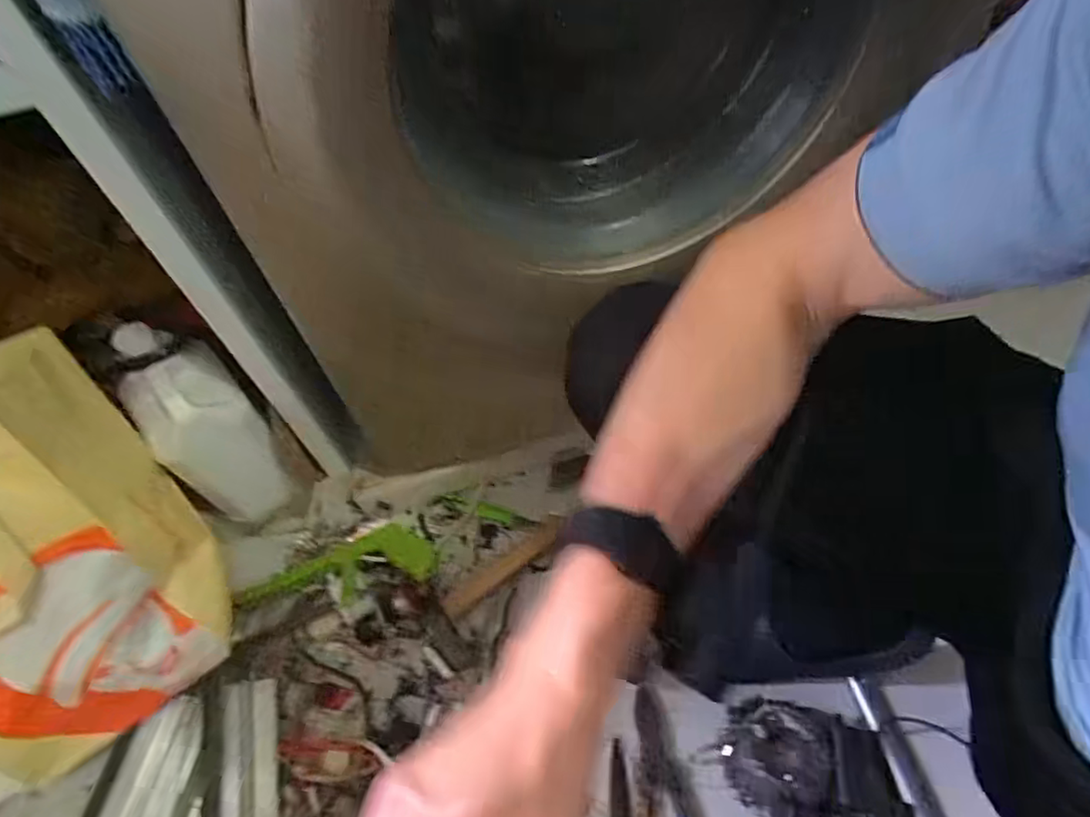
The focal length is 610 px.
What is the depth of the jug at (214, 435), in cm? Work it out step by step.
Edge pixels: (120, 323), (266, 519)
True size ≈ 27.9 cm
Size in the image = √((266 − 120)² + (519 − 323)²) = 244 px
Distance = focal length × true size / size in the image = 610 × 27.9 / 244 = 69.8 cm
